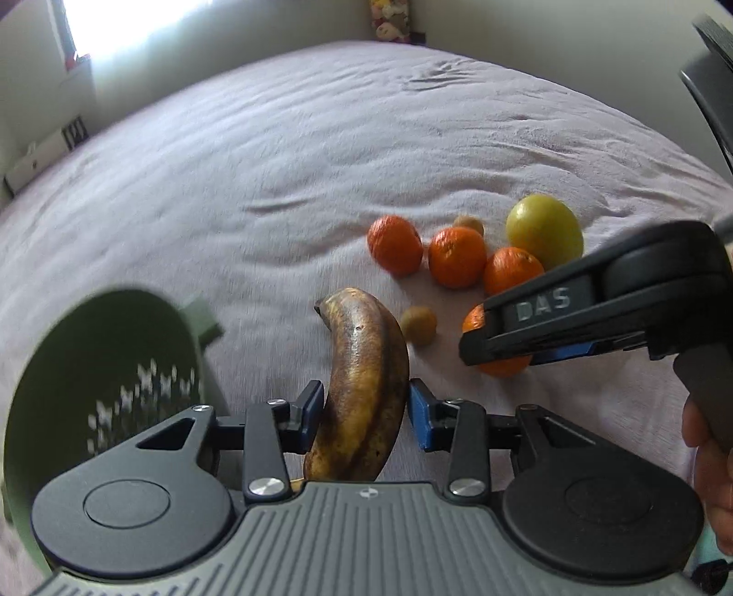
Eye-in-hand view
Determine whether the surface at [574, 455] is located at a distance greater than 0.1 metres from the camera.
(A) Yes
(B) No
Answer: B
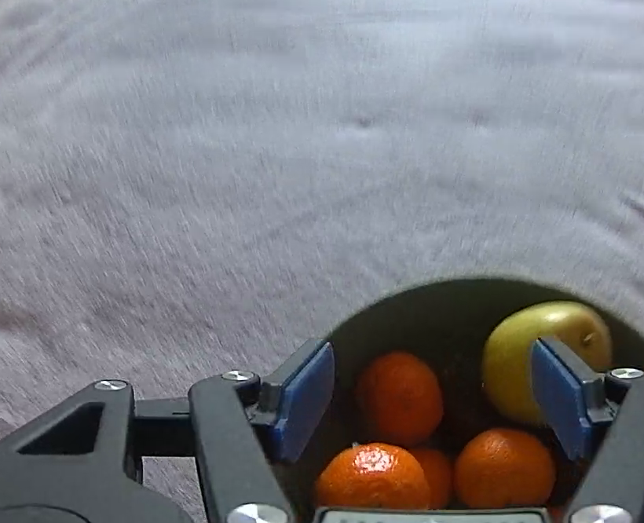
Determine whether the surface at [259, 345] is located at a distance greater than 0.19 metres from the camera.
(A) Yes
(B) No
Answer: A
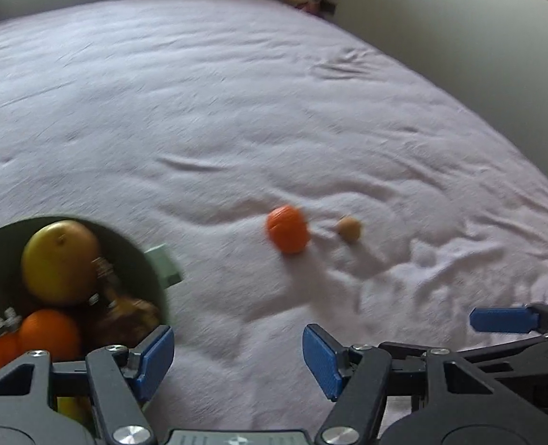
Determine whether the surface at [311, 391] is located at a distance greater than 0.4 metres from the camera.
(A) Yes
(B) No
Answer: B
